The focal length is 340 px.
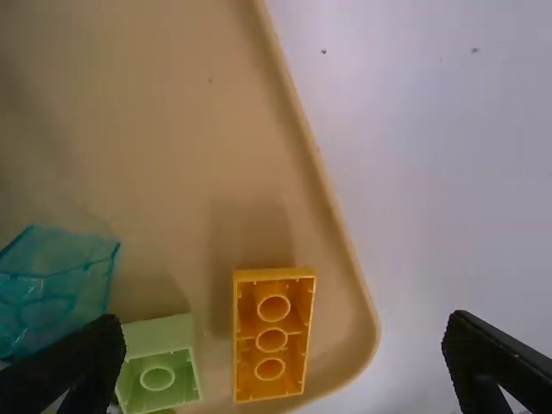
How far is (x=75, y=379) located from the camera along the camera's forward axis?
7.4cm

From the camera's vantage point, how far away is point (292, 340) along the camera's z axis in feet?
0.470

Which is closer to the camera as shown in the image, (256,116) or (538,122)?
(256,116)

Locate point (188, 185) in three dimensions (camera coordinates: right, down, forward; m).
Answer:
(-0.036, -0.010, 0.128)

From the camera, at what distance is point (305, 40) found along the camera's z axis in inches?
4.64

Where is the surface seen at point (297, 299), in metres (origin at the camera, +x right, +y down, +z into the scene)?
(0.005, 0.036, 0.134)

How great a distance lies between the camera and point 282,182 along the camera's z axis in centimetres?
13.5

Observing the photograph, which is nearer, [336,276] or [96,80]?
[96,80]

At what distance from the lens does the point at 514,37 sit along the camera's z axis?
0.131 m

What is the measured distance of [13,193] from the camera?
11.7 centimetres

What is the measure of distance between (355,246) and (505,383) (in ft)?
0.292

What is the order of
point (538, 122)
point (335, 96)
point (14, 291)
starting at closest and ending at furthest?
point (14, 291) < point (335, 96) < point (538, 122)

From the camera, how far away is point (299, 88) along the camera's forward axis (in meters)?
0.123

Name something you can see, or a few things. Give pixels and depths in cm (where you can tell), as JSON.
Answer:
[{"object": "clear teal block", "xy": [56, 279]}, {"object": "tray", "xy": [316, 155], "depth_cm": 13.3}, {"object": "pale green block", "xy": [157, 389], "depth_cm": 13.3}, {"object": "orange block", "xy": [269, 342], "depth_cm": 13.8}]

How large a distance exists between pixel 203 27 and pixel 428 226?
126 mm

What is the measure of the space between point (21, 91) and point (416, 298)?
18.8 centimetres

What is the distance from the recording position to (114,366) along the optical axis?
0.294ft

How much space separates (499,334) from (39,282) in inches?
5.15
